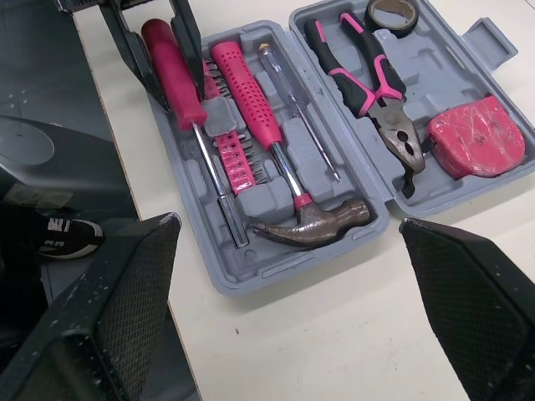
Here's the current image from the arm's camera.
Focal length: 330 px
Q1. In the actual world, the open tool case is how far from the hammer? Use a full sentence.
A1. The direct distance between the open tool case and the hammer works out to 14 centimetres.

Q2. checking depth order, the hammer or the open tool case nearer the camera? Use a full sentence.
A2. When the hammer and the open tool case are compared by distance to the camera, the closer is the open tool case.

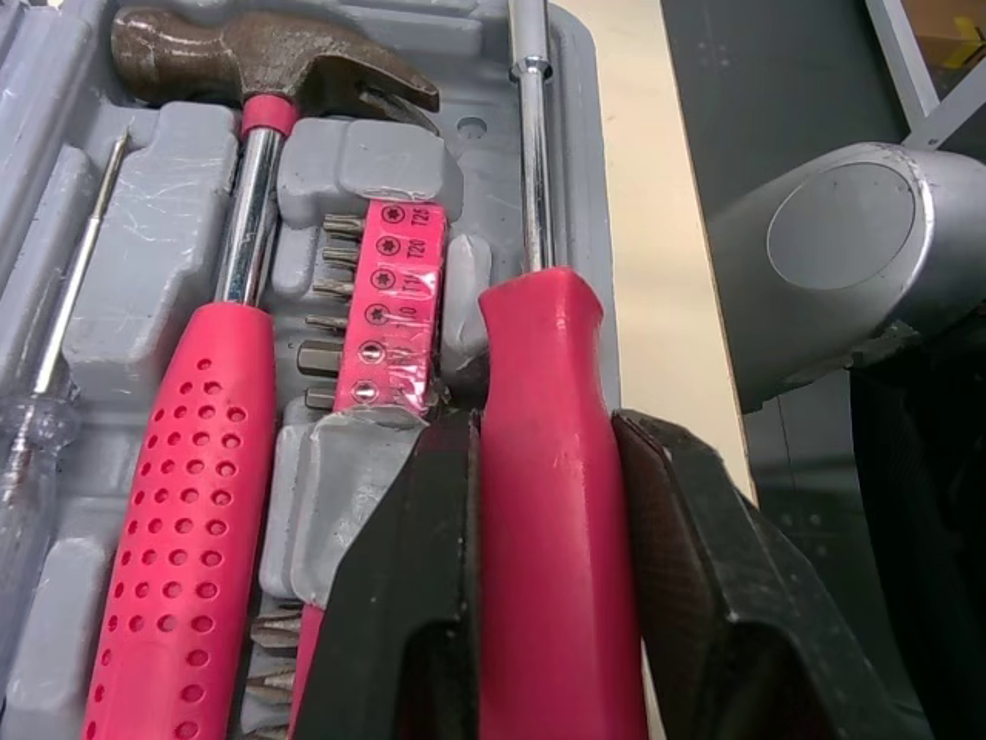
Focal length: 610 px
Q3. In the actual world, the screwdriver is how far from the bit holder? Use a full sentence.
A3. The direct distance between the screwdriver and the bit holder works out to 4 centimetres.

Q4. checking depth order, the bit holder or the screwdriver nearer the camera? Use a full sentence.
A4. When the bit holder and the screwdriver are compared by distance to the camera, the closer is the screwdriver.

